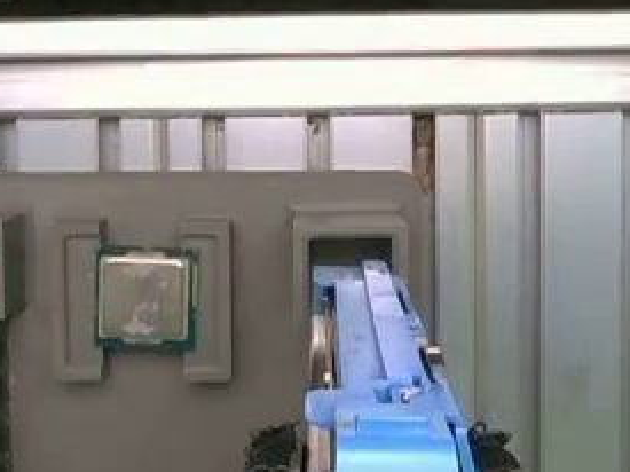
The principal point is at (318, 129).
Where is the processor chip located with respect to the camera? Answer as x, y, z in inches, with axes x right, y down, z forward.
(-2.5, 2.4, 12.7)
